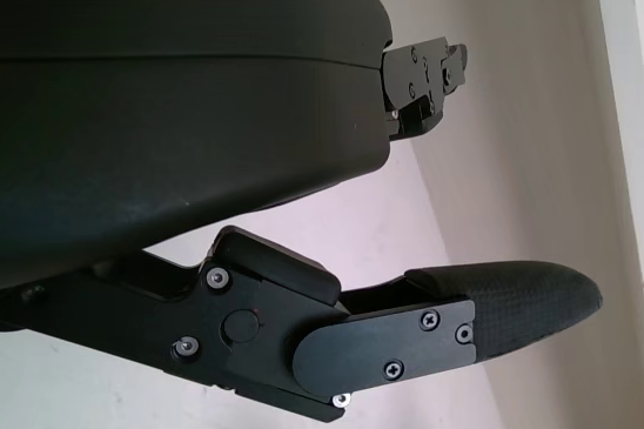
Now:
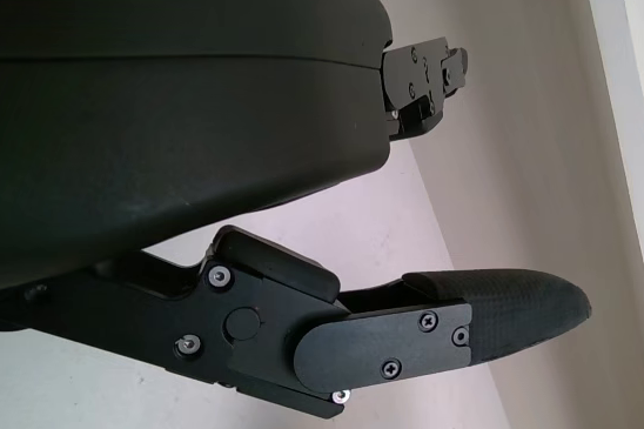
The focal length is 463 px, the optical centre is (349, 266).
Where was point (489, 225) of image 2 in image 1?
[485, 215]
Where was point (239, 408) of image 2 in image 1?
[221, 421]
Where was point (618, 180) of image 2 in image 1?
[617, 175]
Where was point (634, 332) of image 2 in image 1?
[626, 326]
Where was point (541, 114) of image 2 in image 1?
[541, 105]
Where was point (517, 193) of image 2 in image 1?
[514, 184]
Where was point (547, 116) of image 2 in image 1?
[547, 108]
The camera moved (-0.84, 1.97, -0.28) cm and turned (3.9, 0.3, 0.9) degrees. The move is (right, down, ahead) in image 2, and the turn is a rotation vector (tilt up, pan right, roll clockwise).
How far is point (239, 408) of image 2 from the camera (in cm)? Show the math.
Match in image 1: (221, 421)
Lens distortion: small
Corrected for the turn = (221, 421) rotated by (-3.9, -0.3, -0.9) degrees = (218, 459)
Disparity in y = 459 − 408 = 51 px
Pixels from centre = 459 − 266 = 193 px
Depth = (focal length × move down − pixels from centre × move ahead) ÷ disparity = (463 × 1.97 − 193 × (-0.28)) ÷ 51 = (912.11 − (-54.04)) ÷ 51 = 966.15 ÷ 51 = 18.9 cm
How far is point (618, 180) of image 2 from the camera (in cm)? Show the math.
Match in image 1: (617, 175)
Lens distortion: small
Corrected for the turn = (617, 175) rotated by (-3.9, -0.3, -0.9) degrees = (610, 203)
Disparity in y = 203 − 180 = 23 px
Pixels from centre = 203 − 266 = -63 px
Depth = (focal length × move down − pixels from centre × move ahead) ÷ disparity = (463 × 1.97 − (-63) × (-0.28)) ÷ 23 = (912.11 − 17.64) ÷ 23 = 894.47 ÷ 23 = 38.9 cm
